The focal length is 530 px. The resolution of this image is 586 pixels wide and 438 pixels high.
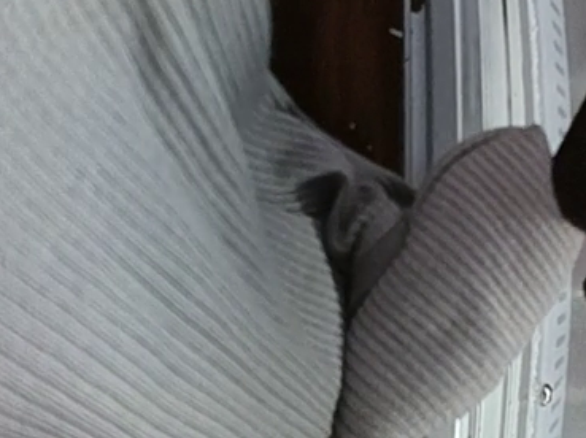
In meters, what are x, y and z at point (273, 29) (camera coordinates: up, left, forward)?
(0.035, 0.004, 0.096)

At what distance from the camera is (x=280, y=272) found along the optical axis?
77 millimetres

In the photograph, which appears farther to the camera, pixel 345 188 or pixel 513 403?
pixel 513 403

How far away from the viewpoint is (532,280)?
79 millimetres

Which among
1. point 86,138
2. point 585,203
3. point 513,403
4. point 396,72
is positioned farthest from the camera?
point 513,403

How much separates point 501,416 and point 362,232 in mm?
137

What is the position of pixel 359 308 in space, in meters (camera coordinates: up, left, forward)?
(-0.014, -0.010, 0.084)

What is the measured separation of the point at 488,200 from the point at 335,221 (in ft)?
0.088

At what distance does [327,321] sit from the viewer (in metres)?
0.081

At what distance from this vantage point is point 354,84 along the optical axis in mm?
115

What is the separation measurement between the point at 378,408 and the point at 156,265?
0.042 metres

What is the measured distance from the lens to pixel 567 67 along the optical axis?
24.5cm

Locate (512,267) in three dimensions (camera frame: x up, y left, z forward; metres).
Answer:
(-0.008, -0.034, 0.078)

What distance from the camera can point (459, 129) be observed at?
0.518 ft

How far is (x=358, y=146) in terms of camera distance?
0.380 feet

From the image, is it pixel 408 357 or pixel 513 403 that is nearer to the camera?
pixel 408 357

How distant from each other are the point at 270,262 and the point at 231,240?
0.011 m

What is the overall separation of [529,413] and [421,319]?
0.513ft

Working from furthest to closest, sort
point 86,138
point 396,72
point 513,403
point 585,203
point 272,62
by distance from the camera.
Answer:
point 513,403, point 396,72, point 272,62, point 585,203, point 86,138

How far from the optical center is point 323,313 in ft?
0.266

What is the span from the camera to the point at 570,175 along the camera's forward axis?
3.05 inches
